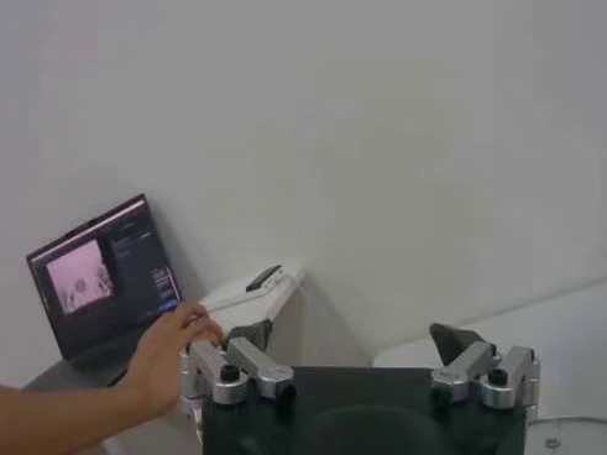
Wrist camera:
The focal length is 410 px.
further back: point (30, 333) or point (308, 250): Point (30, 333).
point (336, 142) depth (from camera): 66.6 cm.
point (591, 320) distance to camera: 53.5 cm.
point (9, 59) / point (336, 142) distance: 63.8 cm.
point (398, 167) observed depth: 64.8 cm.
